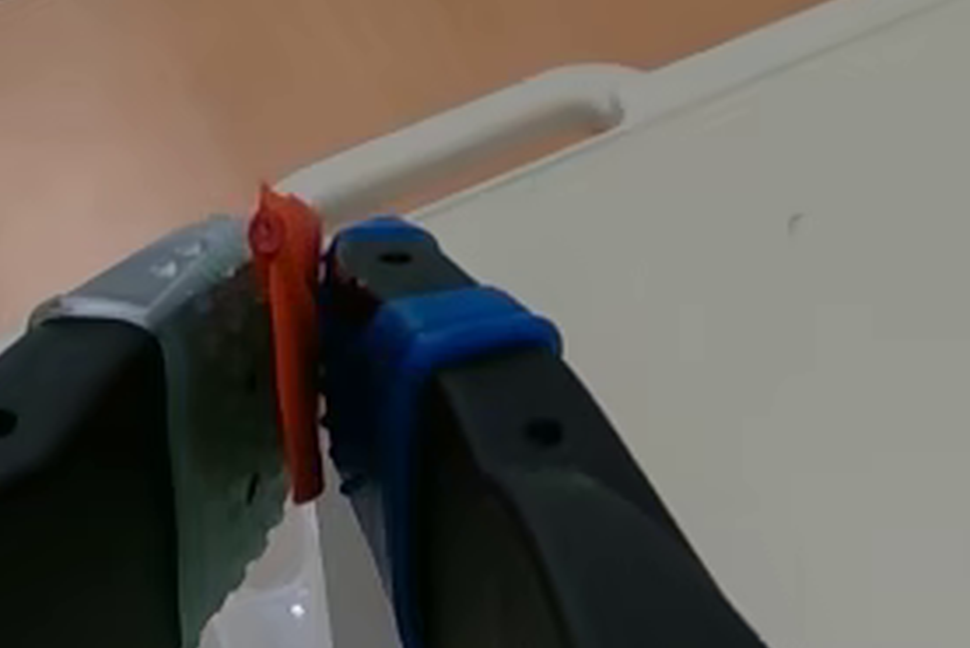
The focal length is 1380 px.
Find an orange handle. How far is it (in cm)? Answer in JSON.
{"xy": [292, 327], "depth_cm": 12.2}
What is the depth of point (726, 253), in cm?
37.9
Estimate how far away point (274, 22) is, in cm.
80.2
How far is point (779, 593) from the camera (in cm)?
31.5
